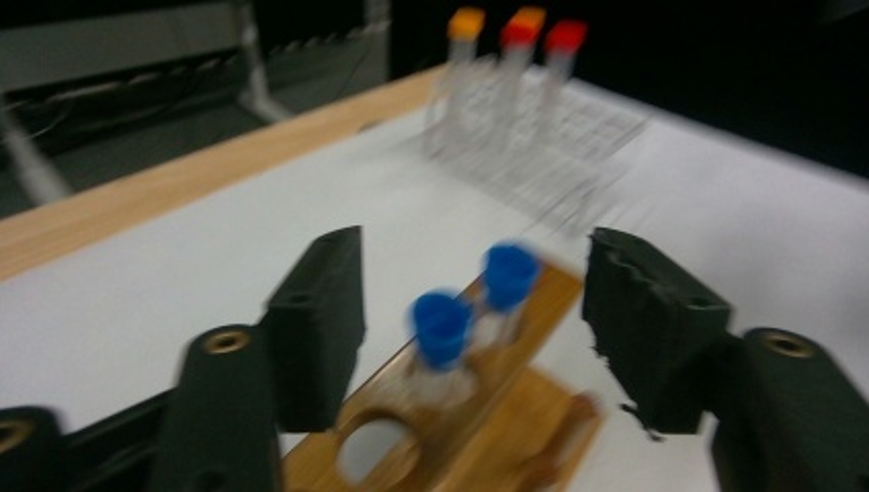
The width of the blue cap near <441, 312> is 1.3 cm.
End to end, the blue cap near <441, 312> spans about 2.0 cm.
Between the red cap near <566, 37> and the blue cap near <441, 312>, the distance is 26.2 cm.
